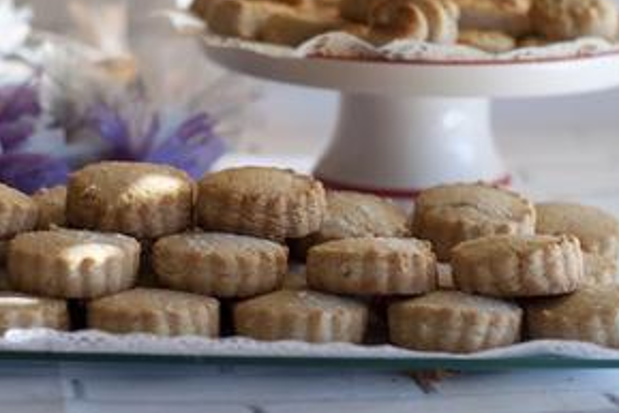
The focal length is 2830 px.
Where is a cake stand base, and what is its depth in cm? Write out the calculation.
Position in the image: (410, 144)
Endpoints: (326, 148), (493, 140)
Size in the image = √((493 − 326)² + (148 − 140)²) = 167 px
True size ≈ 8.5 cm
Distance = focal length × true size / size in the image = 2830 × 8.5 / 167 = 144.0 cm
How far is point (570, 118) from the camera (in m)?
1.677
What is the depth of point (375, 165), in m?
1.428
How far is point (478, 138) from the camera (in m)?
1.443
